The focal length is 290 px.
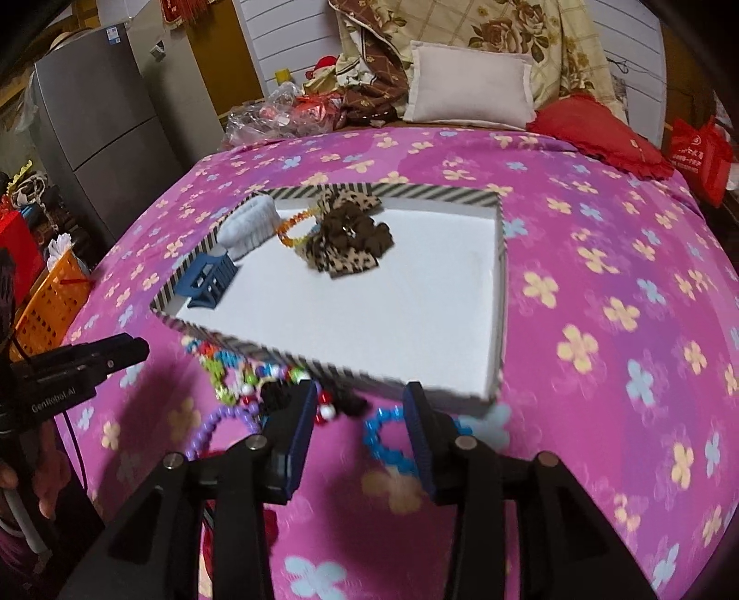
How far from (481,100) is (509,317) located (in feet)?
2.509

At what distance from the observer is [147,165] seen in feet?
3.136

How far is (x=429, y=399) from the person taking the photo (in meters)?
0.153

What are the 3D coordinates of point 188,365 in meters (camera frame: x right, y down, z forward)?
(-0.161, 0.048, 0.235)

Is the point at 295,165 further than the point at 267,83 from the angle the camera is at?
No

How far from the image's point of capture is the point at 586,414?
0.136 m

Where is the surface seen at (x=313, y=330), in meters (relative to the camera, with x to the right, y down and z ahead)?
(-0.035, 0.012, 0.229)

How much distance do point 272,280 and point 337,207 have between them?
0.369 feet

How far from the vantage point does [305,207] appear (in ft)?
1.173

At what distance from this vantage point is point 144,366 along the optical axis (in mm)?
248

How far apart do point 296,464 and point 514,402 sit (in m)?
0.148

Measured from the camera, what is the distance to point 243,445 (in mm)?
73

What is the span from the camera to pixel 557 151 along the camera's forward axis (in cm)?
39.5

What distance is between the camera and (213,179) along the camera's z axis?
1.962 feet

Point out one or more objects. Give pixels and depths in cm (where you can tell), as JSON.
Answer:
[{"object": "pale blue scrunchie", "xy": [250, 226], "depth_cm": 30.2}, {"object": "blue ring", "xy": [385, 438]}, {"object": "red cushion", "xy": [600, 134]}, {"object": "purple bead string", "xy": [217, 427]}, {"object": "grey fridge", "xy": [106, 124]}, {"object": "flower bead chain", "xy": [217, 364]}]

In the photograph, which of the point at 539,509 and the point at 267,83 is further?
the point at 267,83

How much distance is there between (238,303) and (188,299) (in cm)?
8.4

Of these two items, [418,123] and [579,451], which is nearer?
[579,451]
